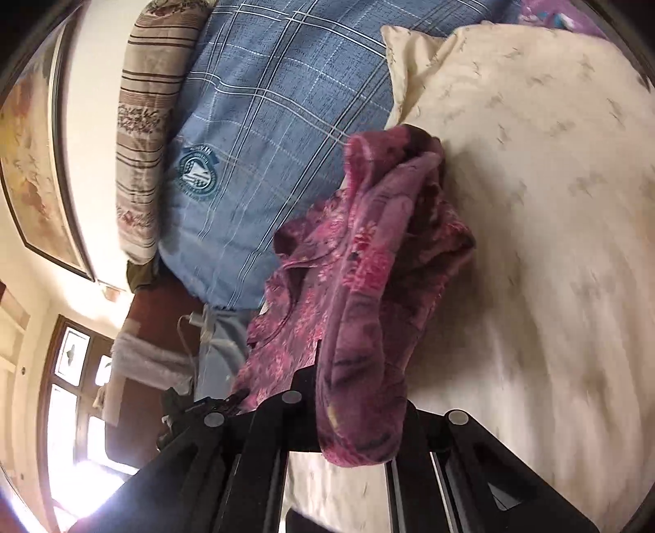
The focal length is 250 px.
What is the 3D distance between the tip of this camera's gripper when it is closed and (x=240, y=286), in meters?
0.59

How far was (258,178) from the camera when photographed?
1.422 feet

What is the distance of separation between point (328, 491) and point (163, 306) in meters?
0.96

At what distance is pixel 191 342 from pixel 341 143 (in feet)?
2.78

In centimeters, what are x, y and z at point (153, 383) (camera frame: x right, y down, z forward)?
(-64.3, 37.6, 69.0)

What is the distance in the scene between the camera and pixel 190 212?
0.55m

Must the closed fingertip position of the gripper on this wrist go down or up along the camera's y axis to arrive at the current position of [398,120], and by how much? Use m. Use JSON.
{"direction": "up", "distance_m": 0.226}

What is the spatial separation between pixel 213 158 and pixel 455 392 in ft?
1.73

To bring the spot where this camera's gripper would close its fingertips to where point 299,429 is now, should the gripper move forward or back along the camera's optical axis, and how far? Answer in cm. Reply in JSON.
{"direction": "back", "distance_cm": 5.9}

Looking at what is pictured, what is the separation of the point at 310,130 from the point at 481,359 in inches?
14.75

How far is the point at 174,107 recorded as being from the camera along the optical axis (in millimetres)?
345

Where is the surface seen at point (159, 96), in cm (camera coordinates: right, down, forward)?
(-33.0, -35.1, 30.2)

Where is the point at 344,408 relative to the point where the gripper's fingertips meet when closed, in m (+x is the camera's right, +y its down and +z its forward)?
(0.003, 0.000, -0.064)

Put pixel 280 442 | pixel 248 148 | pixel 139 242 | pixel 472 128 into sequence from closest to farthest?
pixel 280 442, pixel 472 128, pixel 248 148, pixel 139 242

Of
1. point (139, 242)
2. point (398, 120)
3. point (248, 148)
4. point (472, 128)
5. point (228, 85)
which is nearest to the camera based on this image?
point (472, 128)

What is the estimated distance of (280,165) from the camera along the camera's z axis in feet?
1.31

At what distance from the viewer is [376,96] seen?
0.898 feet

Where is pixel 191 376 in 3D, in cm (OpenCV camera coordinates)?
(-50.6, 35.0, 76.7)

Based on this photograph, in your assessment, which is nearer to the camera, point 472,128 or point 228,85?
point 472,128

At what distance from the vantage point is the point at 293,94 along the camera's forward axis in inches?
12.07

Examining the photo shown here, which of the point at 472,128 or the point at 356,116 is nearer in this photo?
the point at 472,128

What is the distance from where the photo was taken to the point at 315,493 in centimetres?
16.9

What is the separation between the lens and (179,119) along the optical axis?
363mm

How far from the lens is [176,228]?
0.61 metres

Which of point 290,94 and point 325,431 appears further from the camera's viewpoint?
point 290,94

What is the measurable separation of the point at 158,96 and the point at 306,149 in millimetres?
331

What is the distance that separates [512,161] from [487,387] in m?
0.12
